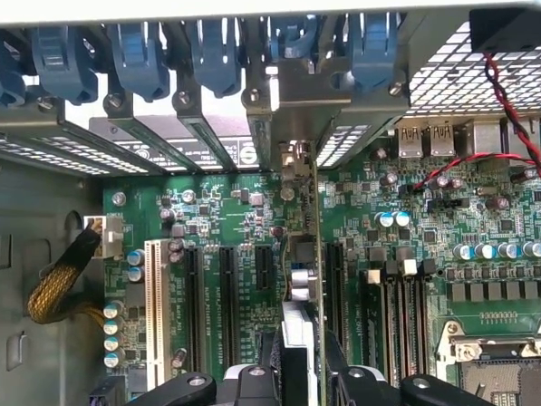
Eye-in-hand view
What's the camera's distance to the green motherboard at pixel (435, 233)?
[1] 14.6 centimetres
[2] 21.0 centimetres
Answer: [2]
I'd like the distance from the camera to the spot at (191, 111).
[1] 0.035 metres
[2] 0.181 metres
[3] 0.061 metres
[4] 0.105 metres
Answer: [4]
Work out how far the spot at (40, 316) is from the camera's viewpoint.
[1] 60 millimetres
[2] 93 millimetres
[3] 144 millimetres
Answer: [3]
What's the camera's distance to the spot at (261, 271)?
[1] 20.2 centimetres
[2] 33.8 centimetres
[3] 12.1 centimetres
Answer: [1]
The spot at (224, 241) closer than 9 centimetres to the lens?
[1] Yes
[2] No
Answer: [2]
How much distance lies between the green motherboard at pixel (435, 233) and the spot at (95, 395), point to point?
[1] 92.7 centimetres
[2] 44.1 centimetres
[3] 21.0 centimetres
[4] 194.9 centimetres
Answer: [3]
